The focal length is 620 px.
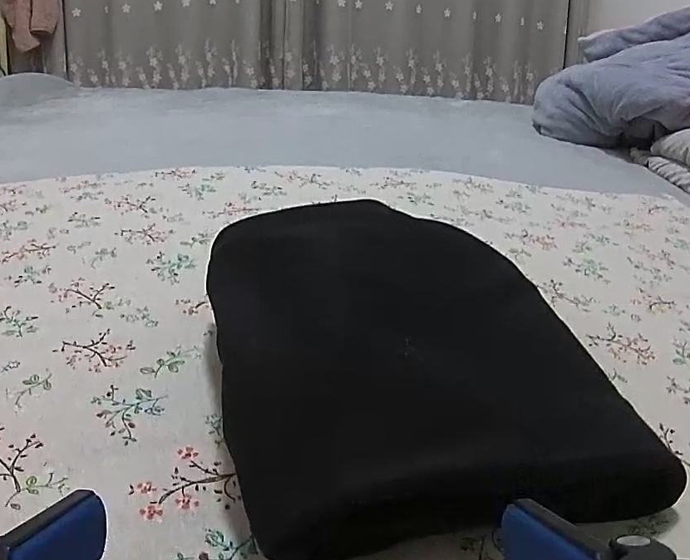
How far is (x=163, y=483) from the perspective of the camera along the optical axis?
0.905 feet

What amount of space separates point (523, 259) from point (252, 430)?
1.137 feet

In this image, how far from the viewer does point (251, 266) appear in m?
0.427

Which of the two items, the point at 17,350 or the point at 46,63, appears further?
the point at 46,63

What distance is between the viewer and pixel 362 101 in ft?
4.541

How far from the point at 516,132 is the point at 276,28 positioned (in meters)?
1.398

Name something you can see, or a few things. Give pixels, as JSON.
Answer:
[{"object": "bed", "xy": [241, 121]}]

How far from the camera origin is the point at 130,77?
7.542 ft

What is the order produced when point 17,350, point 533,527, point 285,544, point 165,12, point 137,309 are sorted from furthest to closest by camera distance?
point 165,12 → point 137,309 → point 17,350 → point 285,544 → point 533,527

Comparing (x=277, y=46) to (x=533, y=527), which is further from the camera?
(x=277, y=46)

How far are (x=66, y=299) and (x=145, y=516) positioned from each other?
9.52 inches

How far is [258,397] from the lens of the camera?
1.030 ft

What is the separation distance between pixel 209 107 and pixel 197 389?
38.72 inches

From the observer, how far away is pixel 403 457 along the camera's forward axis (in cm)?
26.4

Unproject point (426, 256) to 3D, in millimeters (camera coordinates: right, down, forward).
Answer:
(57, -17, 440)

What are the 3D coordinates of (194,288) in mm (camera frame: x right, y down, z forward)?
(-114, 6, 465)

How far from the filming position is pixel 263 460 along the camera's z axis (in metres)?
0.274

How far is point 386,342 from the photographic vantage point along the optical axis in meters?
0.343
